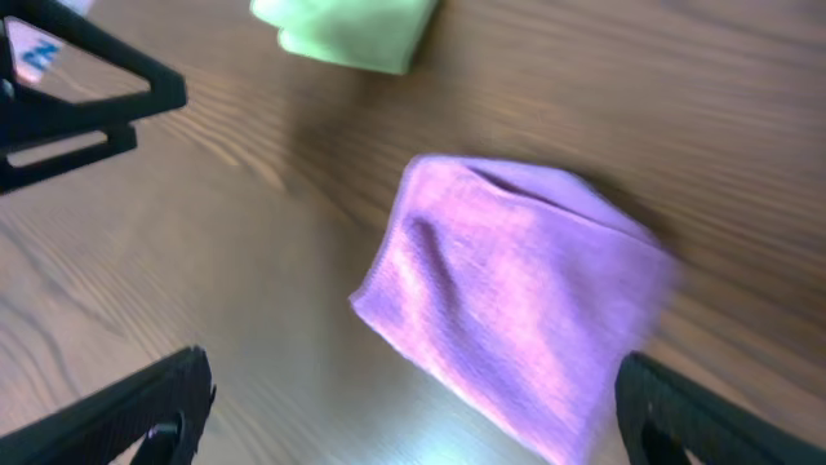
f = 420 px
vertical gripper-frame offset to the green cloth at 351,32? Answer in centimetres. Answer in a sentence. Offset is 7.7 centimeters up.
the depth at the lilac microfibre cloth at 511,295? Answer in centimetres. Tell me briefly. 22.7 centimeters, roughly.
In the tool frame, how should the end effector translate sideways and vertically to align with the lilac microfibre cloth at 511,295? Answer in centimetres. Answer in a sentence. The gripper should go 5.5 centimeters right and 5.5 centimeters down.
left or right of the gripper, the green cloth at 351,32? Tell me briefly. Hmm, left.
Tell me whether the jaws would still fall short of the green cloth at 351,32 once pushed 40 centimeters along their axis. no
